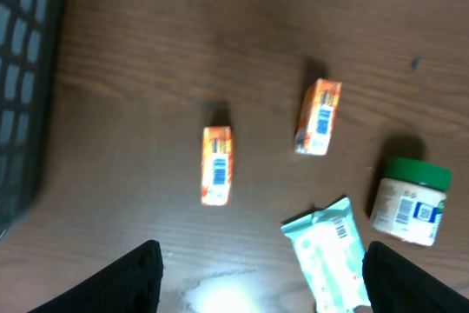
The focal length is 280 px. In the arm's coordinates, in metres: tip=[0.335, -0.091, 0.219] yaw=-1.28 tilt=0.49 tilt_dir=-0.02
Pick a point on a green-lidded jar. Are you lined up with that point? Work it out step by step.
Green-lidded jar: pixel (408, 209)
Spot straight below the gripper: (229, 193)
Gap right in the image ≈ 0.180 m
Gap up in the image ≈ -0.017 m
Image right, in the arm's axes = (cos(yaw), sin(yaw)) = (cos(-1.28), sin(-1.28)) = (0.287, -0.958)
Image up, in the arm's axes = (-sin(yaw), cos(yaw)) = (0.958, 0.287)
Move = gap right × image right + gap up × image up = 0.180 × (0.287, -0.958) + (-0.017) × (0.958, 0.287) = (0.035, -0.177) m
Goal = tip + move = (0.335, -0.091) + (0.035, -0.177) = (0.370, -0.268) m
Distance to move = √(0.035² + (-0.177)²) = 0.180 m
Lined up (within 0.02 m)? 0.180 ≥ 0.02, so no
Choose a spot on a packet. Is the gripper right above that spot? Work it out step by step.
Packet: pixel (323, 234)
Spot straight below the gripper: (229, 193)
Gap right in the image ≈ 0.107 m
Gap up in the image ≈ -0.051 m
Image right, in the arm's axes = (cos(yaw), sin(yaw)) = (cos(-1.28), sin(-1.28)) = (0.287, -0.958)
Image up, in the arm's axes = (-sin(yaw), cos(yaw)) = (0.958, 0.287)
Move = gap right × image right + gap up × image up = 0.107 × (0.287, -0.958) + (-0.051) × (0.958, 0.287) = (-0.018, -0.117) m
Goal = tip + move = (0.335, -0.091) + (-0.018, -0.117) = (0.317, -0.208) m
Distance to move = √((-0.018)² + (-0.117)²) = 0.118 m
Lined up (within 0.02 m)? 0.118 ≥ 0.02, so no
